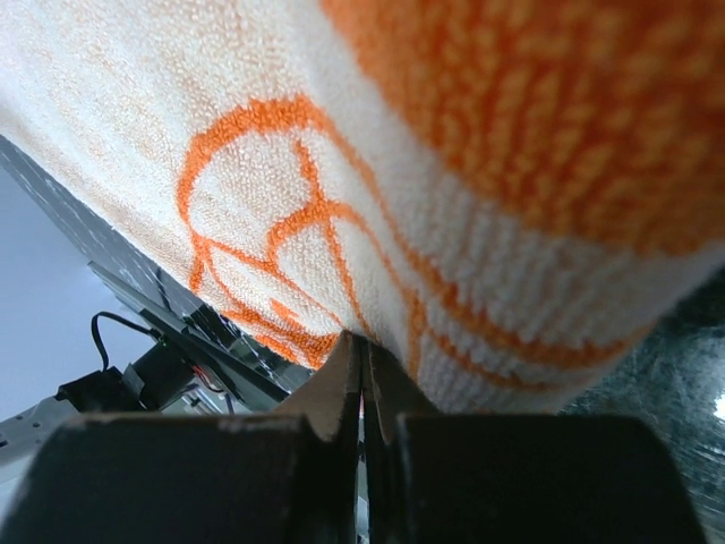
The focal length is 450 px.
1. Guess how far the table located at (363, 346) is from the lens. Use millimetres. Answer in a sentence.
The table located at (363, 346) appears at a camera distance of 124 millimeters.
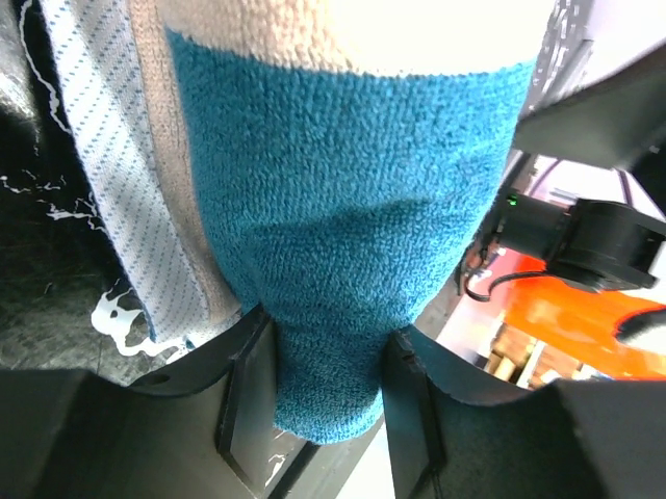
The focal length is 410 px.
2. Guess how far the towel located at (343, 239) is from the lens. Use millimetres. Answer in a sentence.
The towel located at (343, 239) appears at a camera distance of 94 millimeters.
